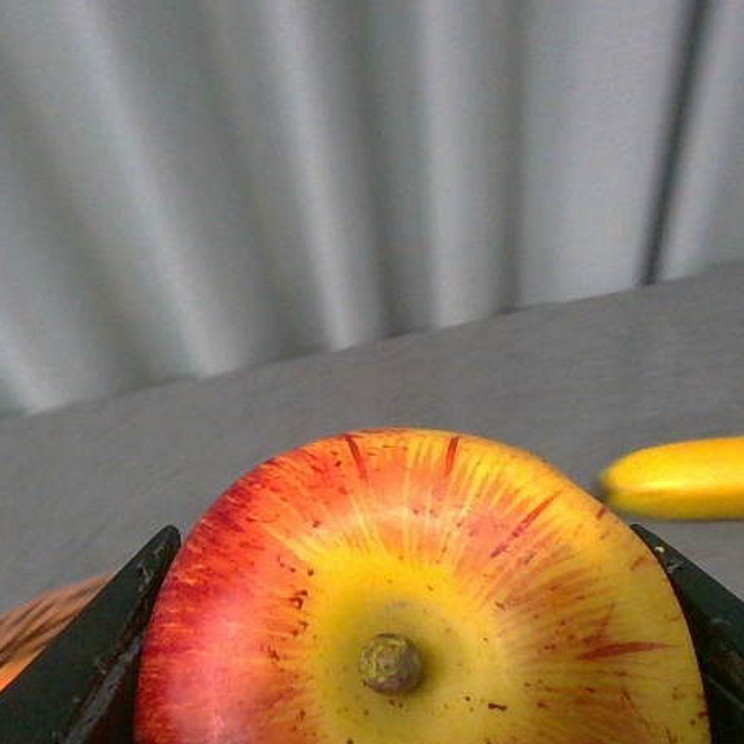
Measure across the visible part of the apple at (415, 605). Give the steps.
True span: about 5.9 cm
Edge pixels: (157, 605), (678, 605)
Apparent span = 678 - 157 = 521 px
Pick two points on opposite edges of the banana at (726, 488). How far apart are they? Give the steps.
True span: about 4.1 cm
Edge pixels: (725, 518), (730, 437)
Apparent span = sqrt((730 - 725)^2 + (518 - 437)^2) = 81 px
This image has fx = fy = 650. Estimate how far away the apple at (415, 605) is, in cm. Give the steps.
Depth = focal length * true span / apparent span = 650 * 5.9 / 521 = 7.4 cm
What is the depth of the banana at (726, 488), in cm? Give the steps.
Depth = focal length * true span / apparent span = 650 * 4.1 / 81 = 32.9 cm
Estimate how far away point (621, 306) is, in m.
0.486
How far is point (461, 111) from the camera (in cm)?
39.2
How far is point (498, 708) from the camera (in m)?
0.066
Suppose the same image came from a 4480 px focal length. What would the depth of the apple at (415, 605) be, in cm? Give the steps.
Depth = focal length * true span / apparent span = 4480 * 5.9 / 521 = 50.7 cm
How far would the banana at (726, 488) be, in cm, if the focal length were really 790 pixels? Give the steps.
Depth = focal length * true span / apparent span = 790 * 4.1 / 81 = 40.0 cm
